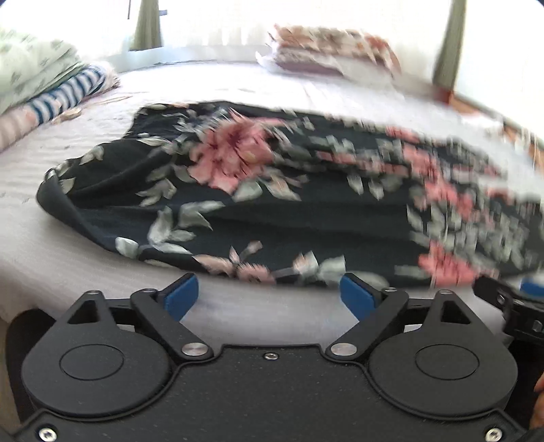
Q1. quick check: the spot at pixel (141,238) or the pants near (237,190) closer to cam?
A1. The spot at pixel (141,238).

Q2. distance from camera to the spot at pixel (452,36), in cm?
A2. 119.6 cm.

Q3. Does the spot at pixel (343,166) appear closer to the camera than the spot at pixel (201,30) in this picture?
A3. Yes.

